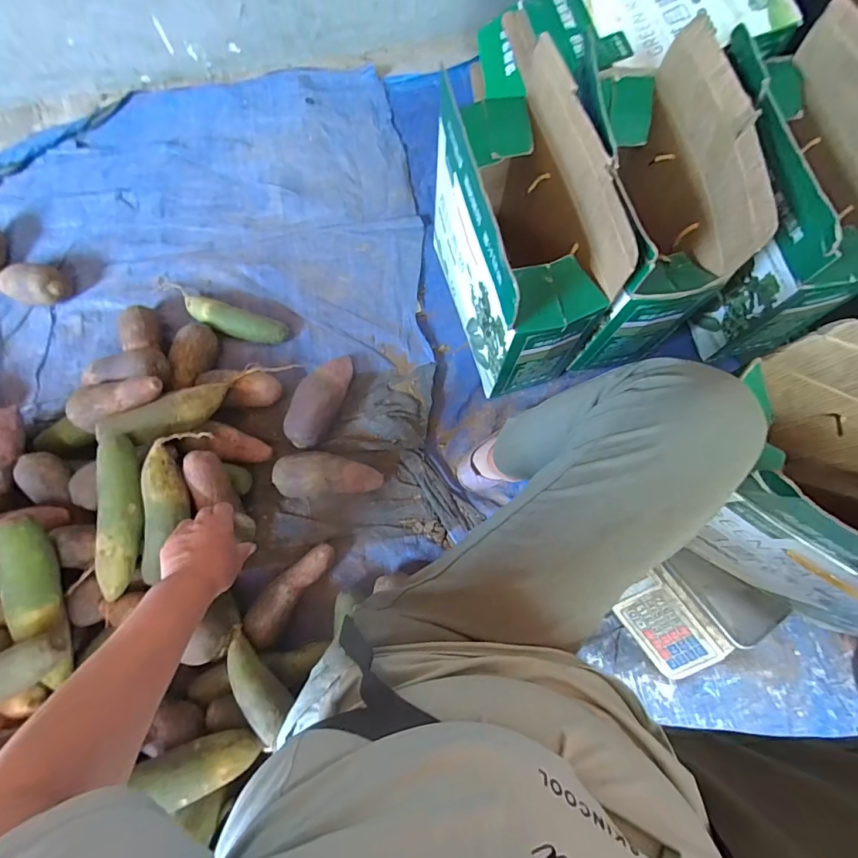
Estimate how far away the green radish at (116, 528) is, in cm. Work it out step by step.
Edge pixels: (118, 434), (116, 601)
Actual span ≈ 23.5 cm
Span in the image = sqrt((118 - 116)^2 + (601 - 434)^2) = 167 px
Focal length ≈ 450 px
Distance from the camera = focal length * actual span / span in the image = 450 * 23.5 / 167 = 63.3 cm
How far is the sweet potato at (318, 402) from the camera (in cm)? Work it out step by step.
Edge pixels: (343, 356), (297, 448)
Actual span ≈ 18.4 cm
Span in the image = sqrt((343 - 297)^2 + (448 - 356)^2) = 103 px
Distance from the camera = focal length * actual span / span in the image = 450 * 18.4 / 103 = 80.4 cm
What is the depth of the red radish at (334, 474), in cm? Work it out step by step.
Edge pixels: (272, 483), (382, 474)
Actual span ≈ 18.4 cm
Span in the image = sqrt((382 - 272)^2 + (483 - 474)^2) = 110 px
Distance from the camera = focal length * actual span / span in the image = 450 * 18.4 / 110 = 75.3 cm
